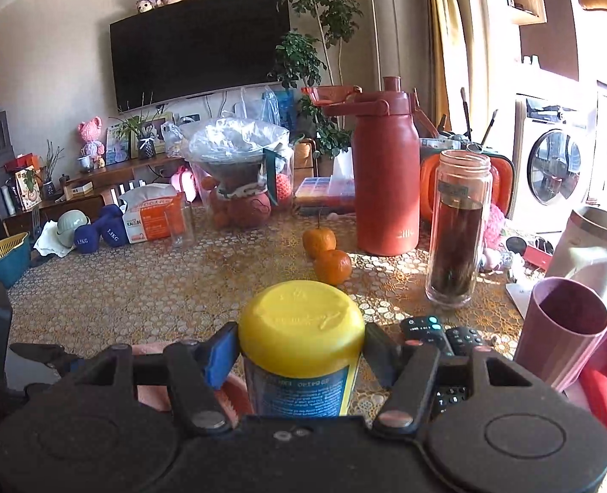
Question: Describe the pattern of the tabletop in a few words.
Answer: Brown and tan floral pattern

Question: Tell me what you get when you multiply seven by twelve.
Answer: Eighty-four

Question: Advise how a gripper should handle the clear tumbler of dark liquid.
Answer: Grip it gently around the middle and keep it upright so that it doesn't slip or spill.

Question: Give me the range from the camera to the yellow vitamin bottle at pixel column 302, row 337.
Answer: roughly 0.11 m

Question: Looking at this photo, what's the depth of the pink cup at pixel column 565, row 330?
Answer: roughly 0.16 m

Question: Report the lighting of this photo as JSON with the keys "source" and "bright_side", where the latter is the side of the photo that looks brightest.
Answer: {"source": "daylight", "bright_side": "right"}

